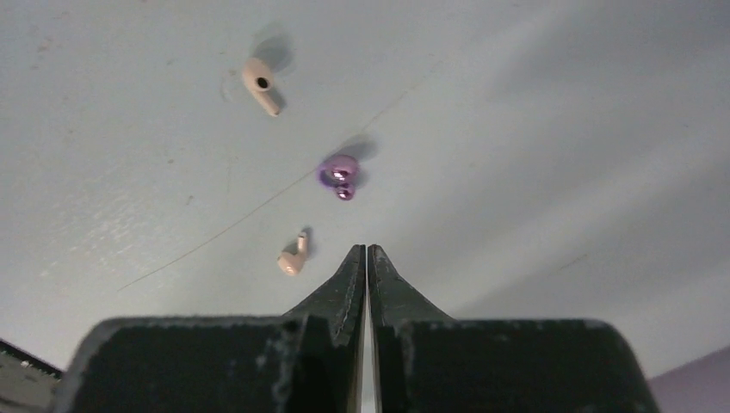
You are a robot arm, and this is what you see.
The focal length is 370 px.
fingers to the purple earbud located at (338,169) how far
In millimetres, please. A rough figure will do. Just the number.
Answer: 84
